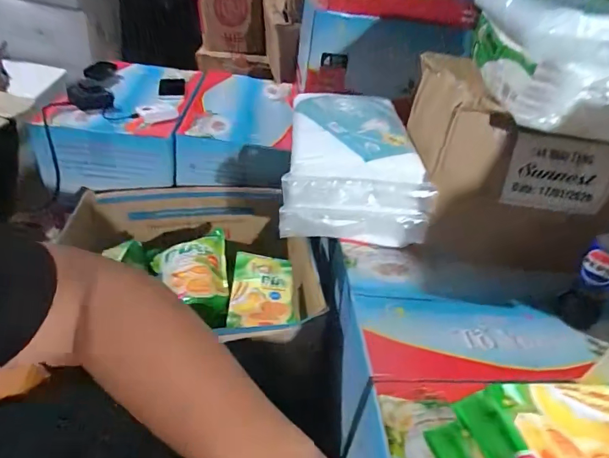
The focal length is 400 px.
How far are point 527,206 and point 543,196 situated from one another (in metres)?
0.026

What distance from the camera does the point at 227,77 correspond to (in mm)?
1215

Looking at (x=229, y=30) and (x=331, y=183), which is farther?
(x=229, y=30)

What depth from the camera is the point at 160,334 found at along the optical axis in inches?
11.51

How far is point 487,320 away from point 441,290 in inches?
3.65

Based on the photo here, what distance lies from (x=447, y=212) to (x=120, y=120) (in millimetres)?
716

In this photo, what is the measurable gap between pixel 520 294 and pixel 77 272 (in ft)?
2.006

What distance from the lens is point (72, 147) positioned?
0.856 metres

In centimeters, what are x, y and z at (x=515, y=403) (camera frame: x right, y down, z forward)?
(16.7, 13.7, 32.0)

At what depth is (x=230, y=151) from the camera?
35.66 inches

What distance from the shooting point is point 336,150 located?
0.640 metres

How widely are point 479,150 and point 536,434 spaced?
0.392 meters

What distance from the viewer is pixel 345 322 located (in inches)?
22.97

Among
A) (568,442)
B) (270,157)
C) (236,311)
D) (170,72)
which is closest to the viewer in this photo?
(568,442)

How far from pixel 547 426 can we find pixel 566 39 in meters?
0.459

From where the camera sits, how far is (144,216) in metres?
0.866

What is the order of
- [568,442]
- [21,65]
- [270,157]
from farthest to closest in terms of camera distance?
1. [21,65]
2. [270,157]
3. [568,442]

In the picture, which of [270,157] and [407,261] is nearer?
[407,261]

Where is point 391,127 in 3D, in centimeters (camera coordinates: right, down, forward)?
(15.3, -17.8, 71.3)

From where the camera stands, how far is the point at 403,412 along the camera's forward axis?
0.460 metres

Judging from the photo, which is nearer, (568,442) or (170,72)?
(568,442)

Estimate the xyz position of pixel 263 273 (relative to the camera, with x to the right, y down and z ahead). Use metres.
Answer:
(-0.077, 0.084, 0.758)

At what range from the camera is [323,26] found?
114.5 cm
